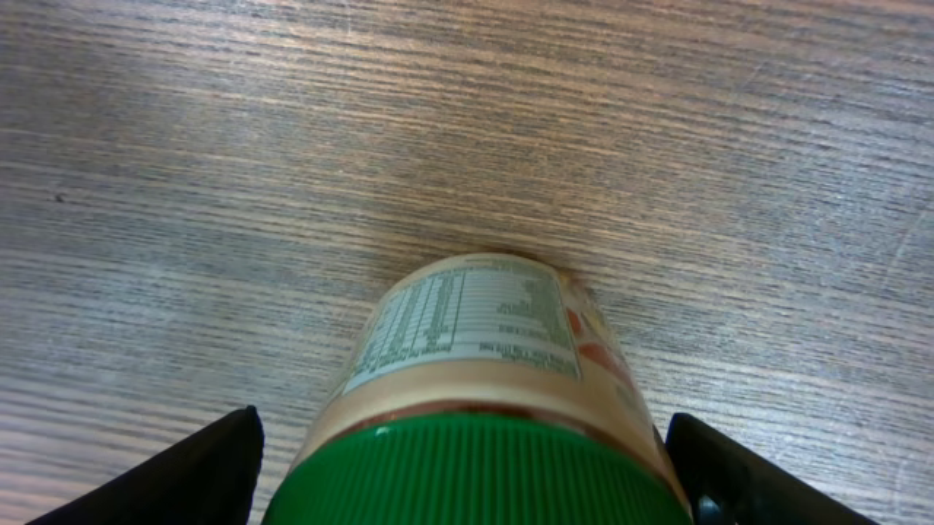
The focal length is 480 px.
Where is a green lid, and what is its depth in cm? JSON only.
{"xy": [485, 468], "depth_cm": 5.6}
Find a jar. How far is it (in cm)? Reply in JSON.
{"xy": [482, 428], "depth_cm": 6.0}
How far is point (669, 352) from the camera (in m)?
0.12
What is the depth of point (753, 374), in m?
0.12
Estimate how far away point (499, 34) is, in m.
0.10
